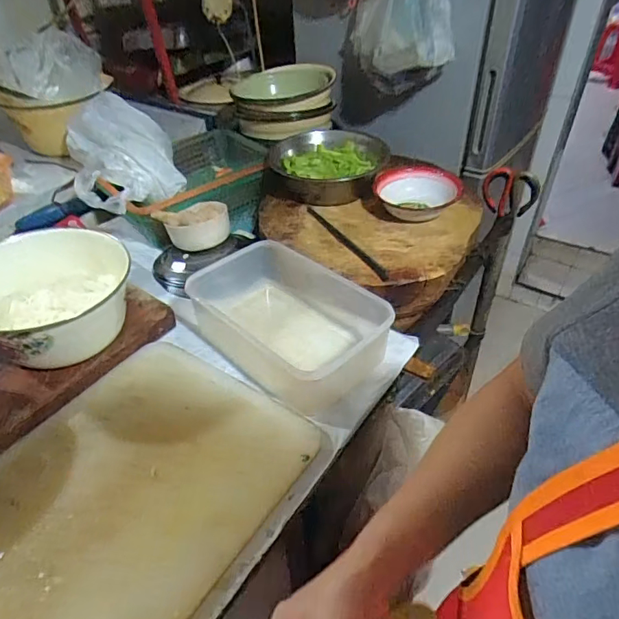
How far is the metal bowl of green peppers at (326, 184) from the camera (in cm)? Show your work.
Edge pixels: (267, 155), (385, 166)
True size ≈ 22.9 cm
Size in the image = √((385 - 267)² + (166 - 155)²) = 119 px
Focal length ≈ 470 px
Distance = focal length · true size / size in the image = 470 · 22.9 / 119 = 90.4 cm
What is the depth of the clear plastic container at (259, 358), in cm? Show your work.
Edge pixels: (194, 273), (371, 373)
True size ≈ 27.9 cm
Size in the image = √((371 - 194)² + (373 - 273)²) = 203 px
Distance = focal length · true size / size in the image = 470 · 27.9 / 203 = 64.6 cm
